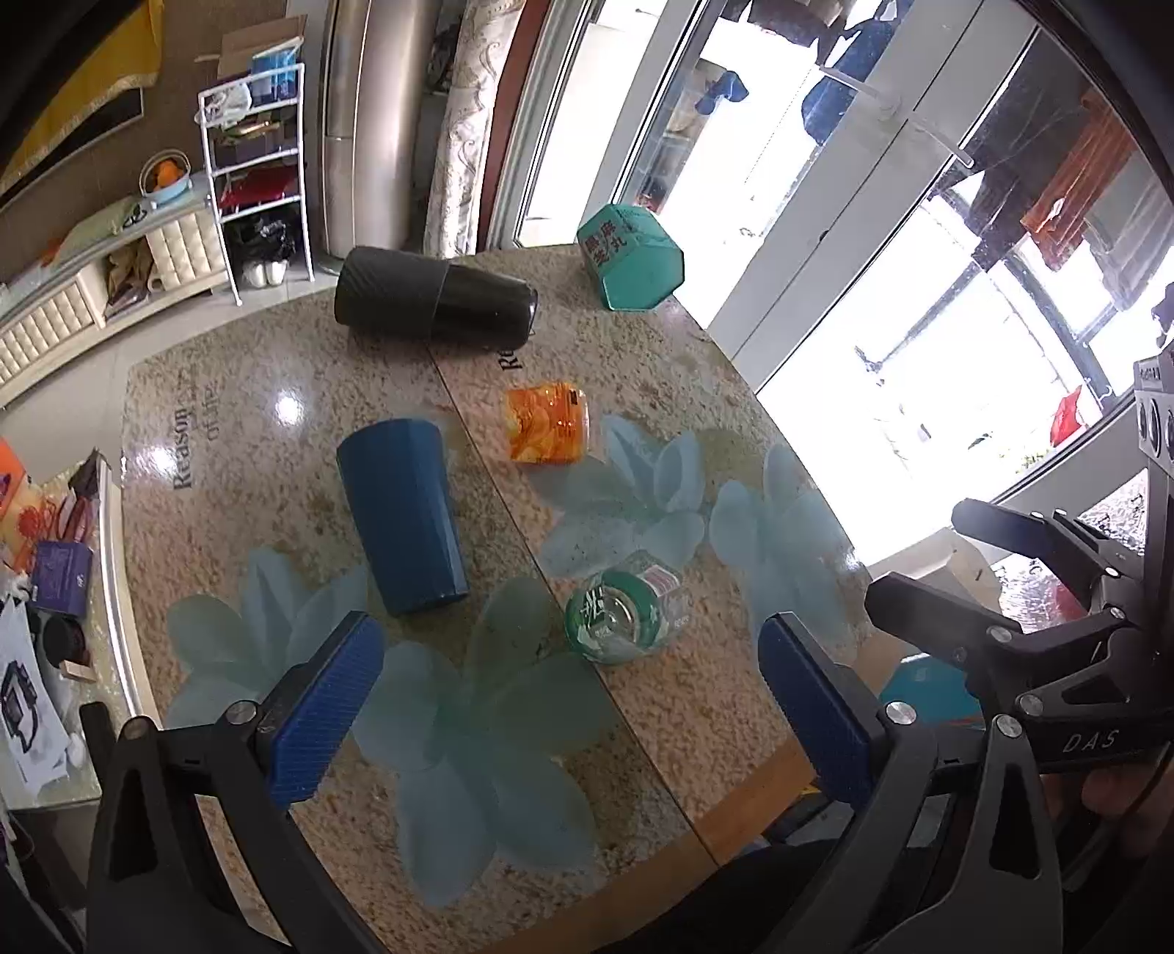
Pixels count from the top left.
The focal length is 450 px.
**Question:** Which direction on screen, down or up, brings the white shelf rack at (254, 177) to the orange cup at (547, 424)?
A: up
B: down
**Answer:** B

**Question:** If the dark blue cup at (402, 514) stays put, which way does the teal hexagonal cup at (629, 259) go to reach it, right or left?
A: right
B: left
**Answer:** B

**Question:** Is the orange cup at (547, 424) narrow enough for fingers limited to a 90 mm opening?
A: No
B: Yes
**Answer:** B

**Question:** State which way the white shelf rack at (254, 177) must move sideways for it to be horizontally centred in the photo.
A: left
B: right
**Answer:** B

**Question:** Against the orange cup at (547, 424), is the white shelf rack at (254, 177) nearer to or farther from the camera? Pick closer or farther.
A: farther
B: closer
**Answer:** A

